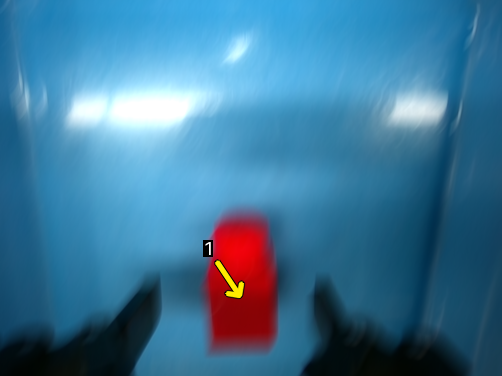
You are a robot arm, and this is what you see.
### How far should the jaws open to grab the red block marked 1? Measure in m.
around 0.031 m

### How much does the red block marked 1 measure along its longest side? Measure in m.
around 0.061 m

